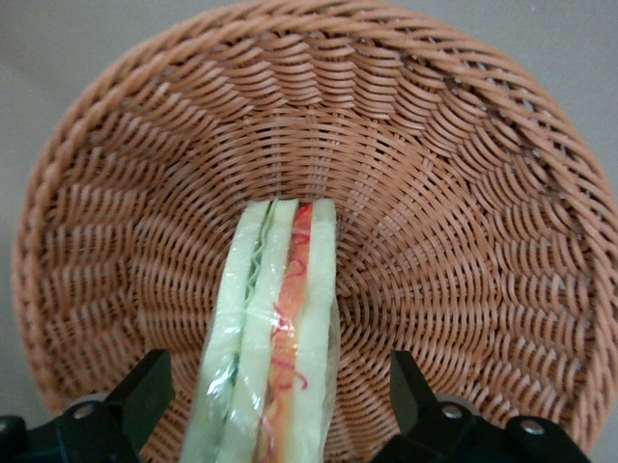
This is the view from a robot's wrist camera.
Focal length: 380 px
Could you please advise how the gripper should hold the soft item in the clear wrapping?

Gently, without squeezing it.

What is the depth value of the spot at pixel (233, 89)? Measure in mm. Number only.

181

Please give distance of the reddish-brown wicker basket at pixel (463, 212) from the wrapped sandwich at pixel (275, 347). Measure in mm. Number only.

123

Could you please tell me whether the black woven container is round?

The woven container does look round, but it is brown rather than black.

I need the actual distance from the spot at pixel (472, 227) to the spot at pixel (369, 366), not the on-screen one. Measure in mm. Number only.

100

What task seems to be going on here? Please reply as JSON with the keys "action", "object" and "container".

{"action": "picking up or placing", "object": "wrapped sandwich", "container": "wicker basket"}

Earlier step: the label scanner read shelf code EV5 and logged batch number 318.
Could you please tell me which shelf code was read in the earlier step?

The shelf code read earlier was EV5.

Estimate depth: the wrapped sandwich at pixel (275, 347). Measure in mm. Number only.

146

